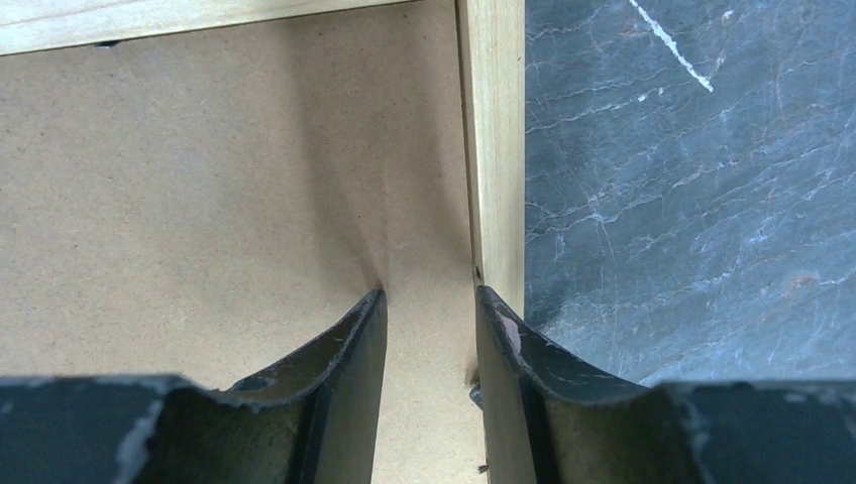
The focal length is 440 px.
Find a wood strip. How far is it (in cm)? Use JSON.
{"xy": [492, 25], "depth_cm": 11.5}
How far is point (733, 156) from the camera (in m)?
0.169
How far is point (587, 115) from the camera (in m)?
0.145
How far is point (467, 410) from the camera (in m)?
0.195
